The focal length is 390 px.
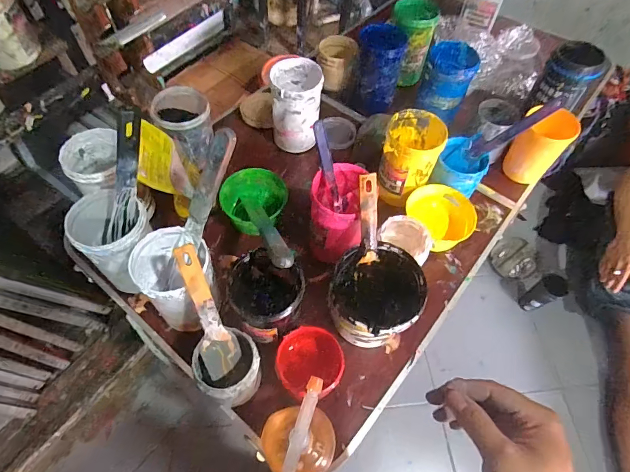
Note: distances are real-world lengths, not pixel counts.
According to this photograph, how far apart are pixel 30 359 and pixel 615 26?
97.76 inches

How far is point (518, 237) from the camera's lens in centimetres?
149.4

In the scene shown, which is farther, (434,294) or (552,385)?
(552,385)

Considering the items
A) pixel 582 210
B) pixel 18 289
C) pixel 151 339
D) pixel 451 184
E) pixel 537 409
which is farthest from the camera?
pixel 582 210

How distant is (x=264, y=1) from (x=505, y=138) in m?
1.413

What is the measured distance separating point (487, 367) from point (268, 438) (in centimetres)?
111.3

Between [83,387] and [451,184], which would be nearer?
[451,184]

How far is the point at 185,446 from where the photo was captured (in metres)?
1.117

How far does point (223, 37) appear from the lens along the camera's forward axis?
72.09 inches

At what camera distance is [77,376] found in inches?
42.07

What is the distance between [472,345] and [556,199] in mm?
705

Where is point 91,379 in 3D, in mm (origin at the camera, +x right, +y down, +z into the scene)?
(-633, 406, 1076)

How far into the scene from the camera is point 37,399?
102.6 cm

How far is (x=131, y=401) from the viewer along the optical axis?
1.159 metres

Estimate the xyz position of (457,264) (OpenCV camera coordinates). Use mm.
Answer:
(245, 48, 666)

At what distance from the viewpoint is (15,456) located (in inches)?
38.44

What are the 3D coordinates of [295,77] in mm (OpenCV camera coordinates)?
(-37, -299, 724)

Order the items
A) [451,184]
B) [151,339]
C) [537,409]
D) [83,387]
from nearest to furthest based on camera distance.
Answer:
[537,409]
[151,339]
[451,184]
[83,387]

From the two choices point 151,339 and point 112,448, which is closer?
point 151,339

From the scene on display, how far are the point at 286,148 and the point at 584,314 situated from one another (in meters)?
1.238

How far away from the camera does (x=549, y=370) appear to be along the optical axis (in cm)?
131.1

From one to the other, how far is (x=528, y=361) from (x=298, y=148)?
112.1 cm

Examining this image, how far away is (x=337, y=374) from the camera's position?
501 mm
